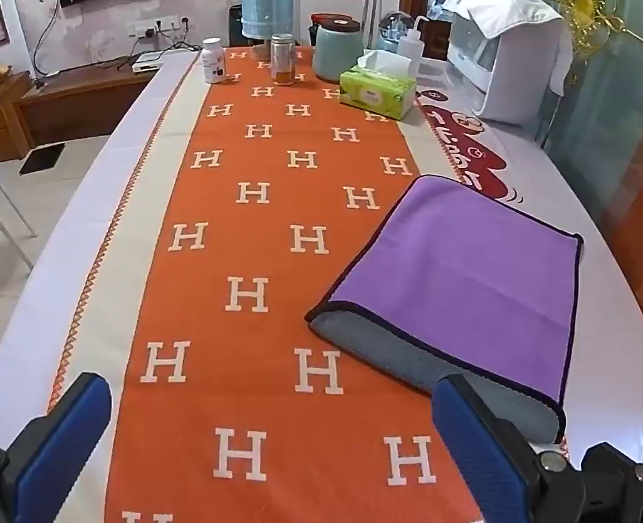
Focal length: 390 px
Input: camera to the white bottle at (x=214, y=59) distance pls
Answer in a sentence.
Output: By my estimate, the white bottle at (x=214, y=59) is 737 mm from the camera.
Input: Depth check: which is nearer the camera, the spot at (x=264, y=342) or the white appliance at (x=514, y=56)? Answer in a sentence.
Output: When the spot at (x=264, y=342) and the white appliance at (x=514, y=56) are compared by distance to the camera, the closer is the spot at (x=264, y=342).
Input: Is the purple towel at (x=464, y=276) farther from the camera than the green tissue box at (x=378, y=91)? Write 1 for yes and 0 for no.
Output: 0
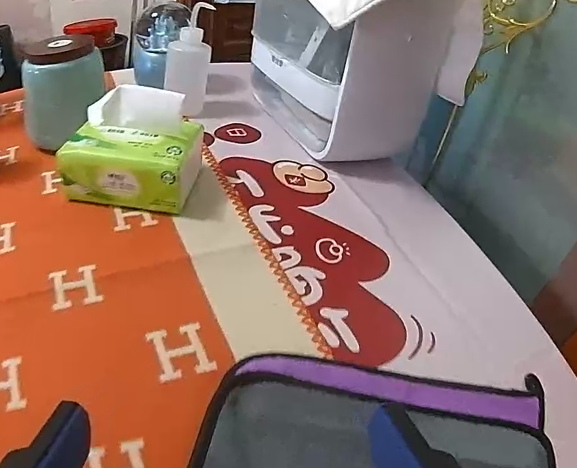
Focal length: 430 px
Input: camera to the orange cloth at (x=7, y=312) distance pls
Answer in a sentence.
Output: By my estimate, the orange cloth at (x=7, y=312) is 297 mm from the camera.
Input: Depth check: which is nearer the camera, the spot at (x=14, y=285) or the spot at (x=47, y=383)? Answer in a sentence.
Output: When the spot at (x=14, y=285) and the spot at (x=47, y=383) are compared by distance to the camera, the closer is the spot at (x=47, y=383).
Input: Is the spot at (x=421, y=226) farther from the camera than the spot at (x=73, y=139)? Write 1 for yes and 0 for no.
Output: 1
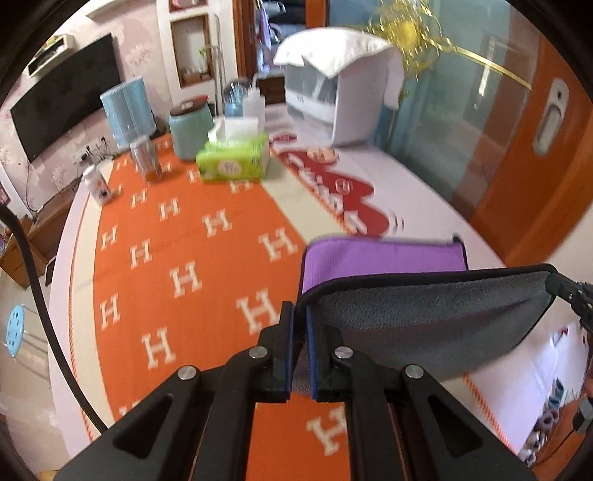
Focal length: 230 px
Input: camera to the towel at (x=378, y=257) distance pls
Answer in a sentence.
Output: By my estimate, the towel at (x=378, y=257) is 319 mm from the camera.
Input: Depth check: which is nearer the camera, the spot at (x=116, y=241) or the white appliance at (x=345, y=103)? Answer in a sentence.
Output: When the spot at (x=116, y=241) and the white appliance at (x=345, y=103) are compared by distance to the camera, the closer is the spot at (x=116, y=241).
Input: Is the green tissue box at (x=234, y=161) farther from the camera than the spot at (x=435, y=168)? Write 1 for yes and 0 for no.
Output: 0
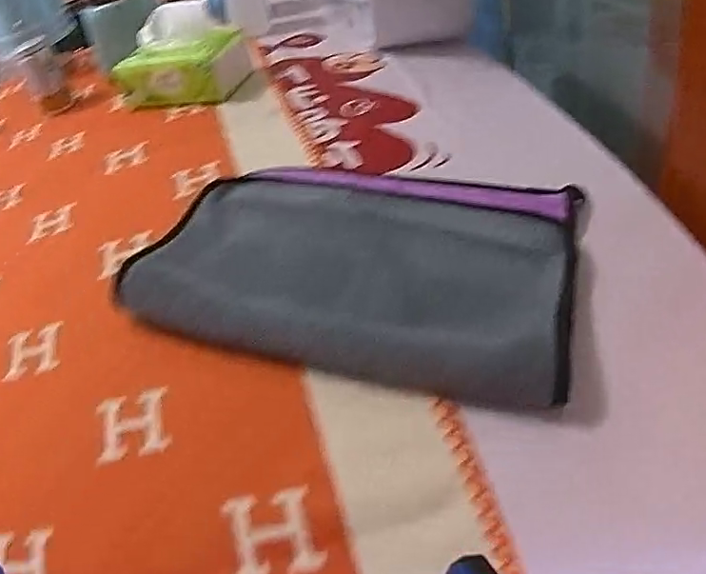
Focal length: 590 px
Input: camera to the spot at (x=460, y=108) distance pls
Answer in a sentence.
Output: By my estimate, the spot at (x=460, y=108) is 573 mm from the camera.
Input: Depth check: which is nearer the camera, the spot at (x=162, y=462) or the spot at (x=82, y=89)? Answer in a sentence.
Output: When the spot at (x=162, y=462) and the spot at (x=82, y=89) are compared by distance to the camera, the closer is the spot at (x=162, y=462).
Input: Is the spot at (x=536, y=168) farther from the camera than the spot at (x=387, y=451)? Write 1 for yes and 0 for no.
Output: 1
